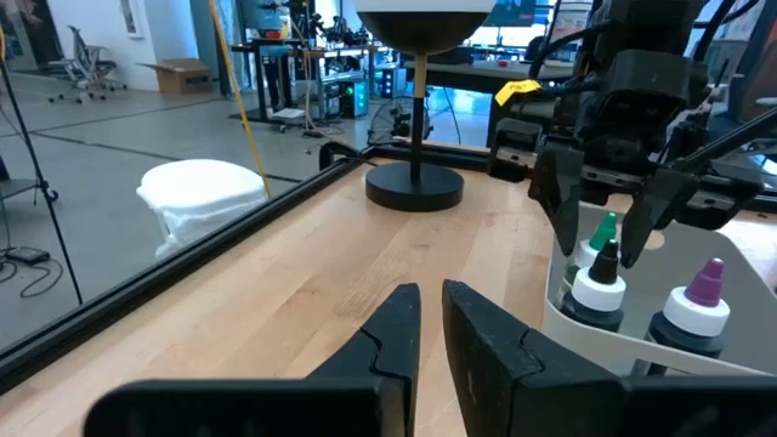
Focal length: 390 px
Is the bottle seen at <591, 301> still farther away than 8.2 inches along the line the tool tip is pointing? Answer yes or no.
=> no
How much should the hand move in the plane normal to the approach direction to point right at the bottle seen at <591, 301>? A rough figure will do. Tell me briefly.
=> Go 4 inches to the right and 3 inches down.
